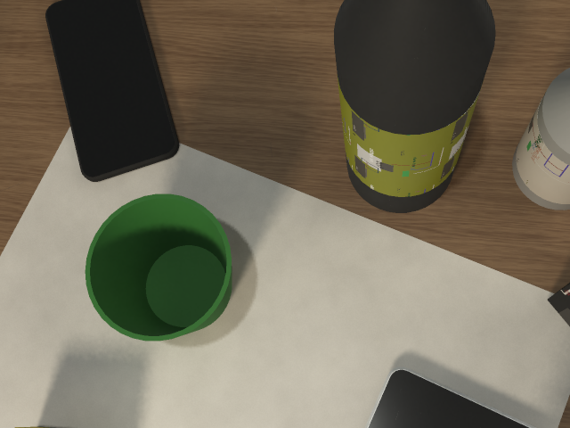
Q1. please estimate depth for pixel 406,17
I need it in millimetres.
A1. roughly 306 mm

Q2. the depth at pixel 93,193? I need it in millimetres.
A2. roughly 552 mm

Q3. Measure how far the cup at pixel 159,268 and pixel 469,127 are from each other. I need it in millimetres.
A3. roughly 243 mm

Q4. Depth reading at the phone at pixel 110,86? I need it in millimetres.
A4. roughly 564 mm

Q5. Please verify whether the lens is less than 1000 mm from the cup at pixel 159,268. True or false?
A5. true

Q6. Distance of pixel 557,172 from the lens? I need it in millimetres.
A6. roughly 449 mm

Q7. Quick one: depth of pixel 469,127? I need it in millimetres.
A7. roughly 532 mm

